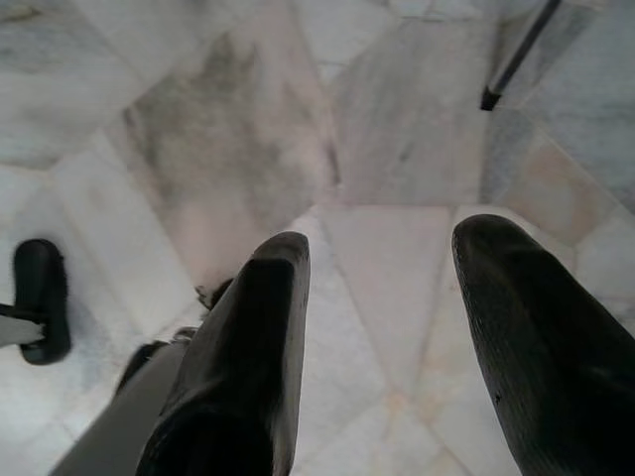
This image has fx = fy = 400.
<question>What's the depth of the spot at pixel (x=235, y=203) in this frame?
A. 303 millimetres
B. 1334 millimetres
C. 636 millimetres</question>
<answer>C</answer>
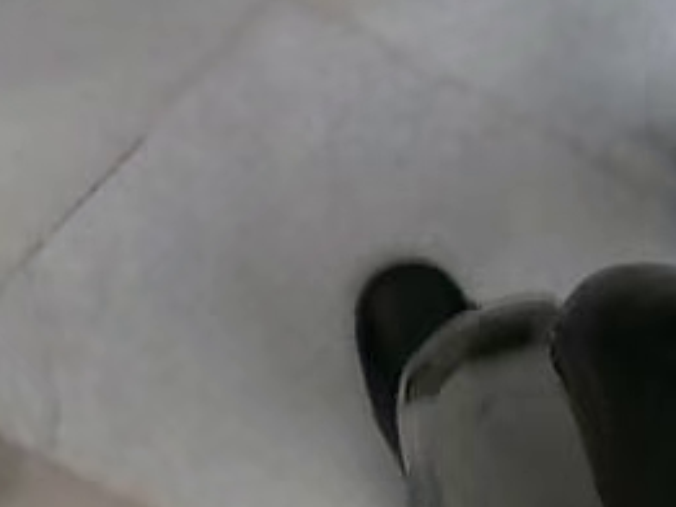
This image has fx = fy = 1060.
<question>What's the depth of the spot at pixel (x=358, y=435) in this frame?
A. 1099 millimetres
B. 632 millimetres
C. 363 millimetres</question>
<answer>B</answer>
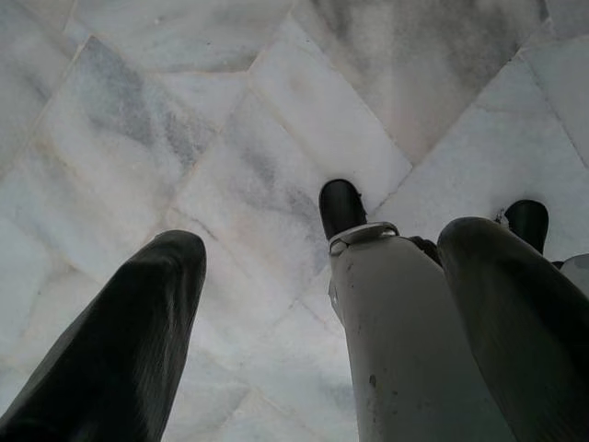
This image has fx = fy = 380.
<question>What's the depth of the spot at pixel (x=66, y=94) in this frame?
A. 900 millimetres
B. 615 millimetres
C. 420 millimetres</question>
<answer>B</answer>
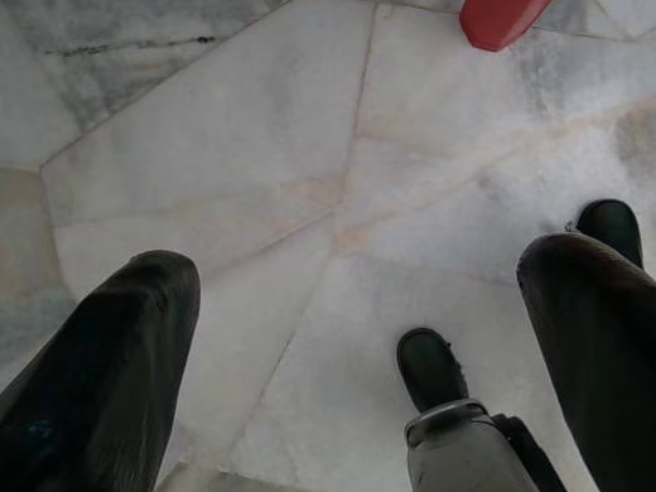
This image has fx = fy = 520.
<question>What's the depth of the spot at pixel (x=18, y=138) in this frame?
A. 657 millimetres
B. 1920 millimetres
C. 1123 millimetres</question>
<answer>A</answer>
